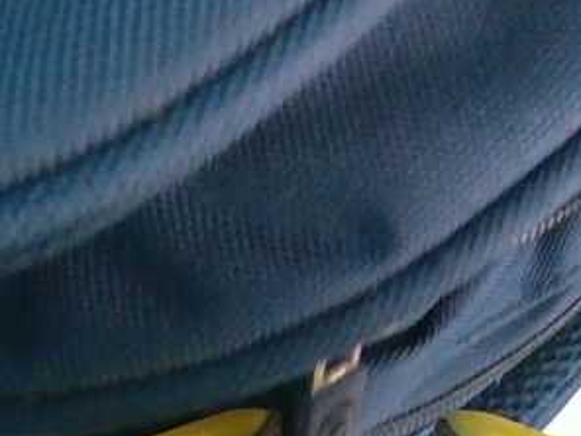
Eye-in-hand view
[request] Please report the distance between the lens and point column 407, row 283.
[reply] Approximately 8 cm
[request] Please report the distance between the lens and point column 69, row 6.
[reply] Approximately 6 cm
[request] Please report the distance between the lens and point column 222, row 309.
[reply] Approximately 8 cm
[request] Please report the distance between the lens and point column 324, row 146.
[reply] Approximately 8 cm
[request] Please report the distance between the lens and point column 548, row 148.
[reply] Approximately 8 cm
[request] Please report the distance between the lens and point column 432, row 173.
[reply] Approximately 7 cm
